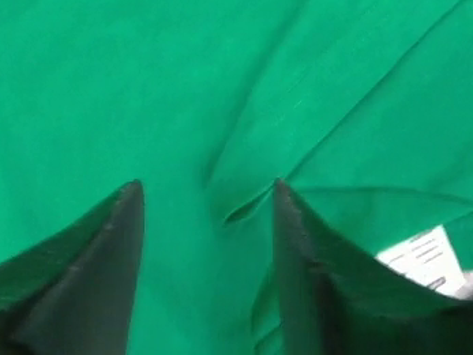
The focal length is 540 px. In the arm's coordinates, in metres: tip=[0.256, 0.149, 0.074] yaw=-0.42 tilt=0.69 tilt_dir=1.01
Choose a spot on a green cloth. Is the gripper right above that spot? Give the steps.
Green cloth: pixel (379, 4)
Going straight down, the gripper lands at: (193, 144)
Gap right in the picture: about 0.073 m
Gap up in the picture: about 0.053 m
Picture right, in the arm's axes = (cos(yaw), sin(yaw)) = (cos(-0.42), sin(-0.42)) = (0.913, -0.408)
Picture up, in the arm's axes = (-sin(yaw), cos(yaw)) = (0.408, 0.913)
Move = gap right * picture right + gap up * picture up = 0.073 * (0.913, -0.408) + 0.053 * (0.408, 0.913) = (0.088, 0.019) m
Target = tip + move = (0.256, 0.149) + (0.088, 0.019) = (0.344, 0.168) m
Distance to move = sqrt(0.088^2 + 0.019^2) = 0.090 m
Lined up (within 0.02 m)? 0.090 >= 0.02, so no
